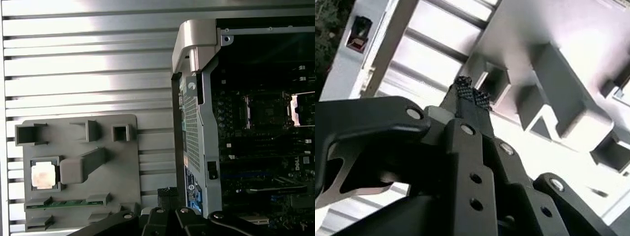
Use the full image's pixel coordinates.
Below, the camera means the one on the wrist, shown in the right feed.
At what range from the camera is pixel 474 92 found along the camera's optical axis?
16.5cm

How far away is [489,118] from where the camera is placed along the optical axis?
0.479 ft

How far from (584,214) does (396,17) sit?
0.910ft

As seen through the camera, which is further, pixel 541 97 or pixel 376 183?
pixel 541 97

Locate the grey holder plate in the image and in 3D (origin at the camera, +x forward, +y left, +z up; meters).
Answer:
(574,14), at (0.357, -0.097, 0.099)

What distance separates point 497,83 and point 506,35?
48mm

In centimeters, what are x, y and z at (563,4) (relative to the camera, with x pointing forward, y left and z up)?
(35.1, -8.5, 10.7)

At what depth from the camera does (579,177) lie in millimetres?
468

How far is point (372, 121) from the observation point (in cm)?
9.8

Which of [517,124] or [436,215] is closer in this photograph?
[436,215]

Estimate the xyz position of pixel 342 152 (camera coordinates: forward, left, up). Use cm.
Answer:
(8.9, 3.3, -0.9)

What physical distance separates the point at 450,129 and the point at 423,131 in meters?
0.01

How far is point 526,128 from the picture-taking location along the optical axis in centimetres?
37.2

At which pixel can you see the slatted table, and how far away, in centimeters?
[421,49], 37.1 centimeters

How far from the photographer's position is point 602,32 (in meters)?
0.37

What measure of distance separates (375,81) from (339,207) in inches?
7.75

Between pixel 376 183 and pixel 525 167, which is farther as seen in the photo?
pixel 525 167

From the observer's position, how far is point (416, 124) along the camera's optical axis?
0.11m

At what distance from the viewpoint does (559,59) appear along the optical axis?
0.34m
